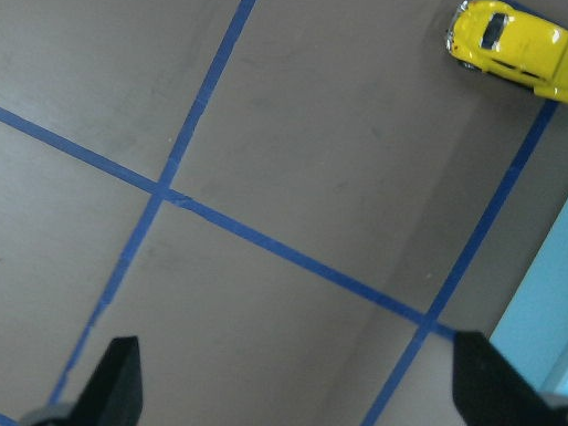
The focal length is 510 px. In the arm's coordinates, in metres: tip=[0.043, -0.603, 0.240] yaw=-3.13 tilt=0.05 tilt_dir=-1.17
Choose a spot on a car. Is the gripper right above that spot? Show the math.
Car: at (492, 38)
Going straight down, the gripper lands at: (277, 212)
Offset right in the picture ≈ 0.150 m
Offset up in the picture ≈ 0.125 m
Picture right, in the arm's axes = (cos(yaw), sin(yaw)) = (cos(-3.13), sin(-3.13)) = (-1.000, -0.012)
Picture up, in the arm's axes = (-sin(yaw), cos(yaw)) = (0.012, -1.000)
Move = offset right × picture right + offset up × picture up = 0.150 × (-1.000, -0.012) + 0.125 × (0.012, -1.000) = (-0.148, -0.127) m
Goal = tip + move = (0.043, -0.603) + (-0.148, -0.127) = (-0.105, -0.730) m
Length of the move = √((-0.148)² + (-0.127)²) = 0.195 m
Lined up (within 0.02 m)? 0.195 ≥ 0.02, so no
